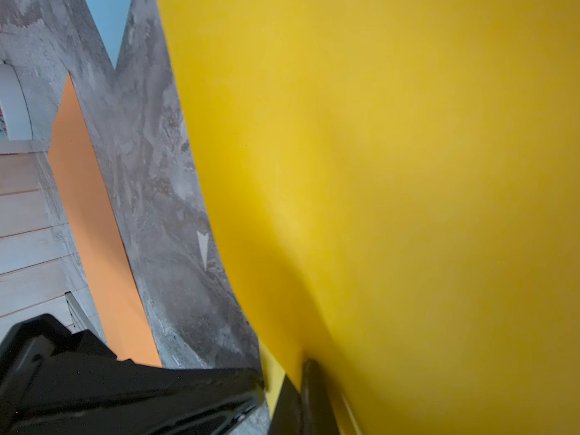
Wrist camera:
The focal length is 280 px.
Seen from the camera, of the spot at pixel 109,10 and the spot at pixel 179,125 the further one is the spot at pixel 109,10.
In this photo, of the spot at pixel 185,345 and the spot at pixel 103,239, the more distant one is the spot at pixel 103,239.
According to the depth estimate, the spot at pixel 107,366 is 0.102 metres from the camera.
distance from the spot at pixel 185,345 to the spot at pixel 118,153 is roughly 0.121 metres
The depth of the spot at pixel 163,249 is 0.167 metres.
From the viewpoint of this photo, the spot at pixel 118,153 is 0.181 metres away.
